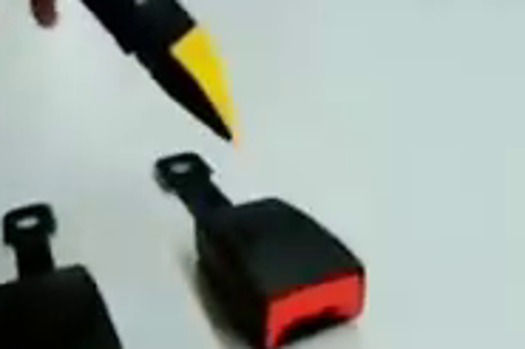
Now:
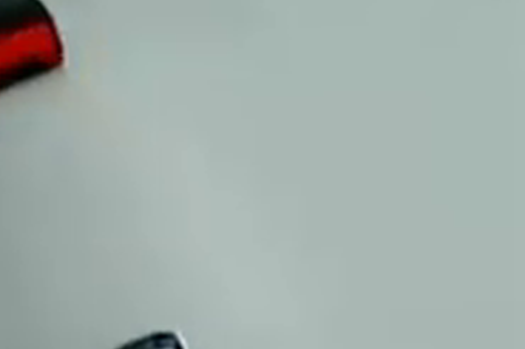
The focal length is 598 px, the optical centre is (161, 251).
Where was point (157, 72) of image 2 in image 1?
[463, 343]
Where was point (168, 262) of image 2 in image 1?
out of view
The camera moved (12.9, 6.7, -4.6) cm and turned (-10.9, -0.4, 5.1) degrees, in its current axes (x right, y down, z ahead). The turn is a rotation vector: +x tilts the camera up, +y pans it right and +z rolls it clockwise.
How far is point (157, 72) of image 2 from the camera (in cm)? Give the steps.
In image 1: (463, 343)
Lens distortion: too large to triangulate
Depth ≈ 26.9 cm
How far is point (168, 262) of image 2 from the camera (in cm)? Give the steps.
In image 1: out of view, so can't triangulate
Depth ≈ 19.5 cm
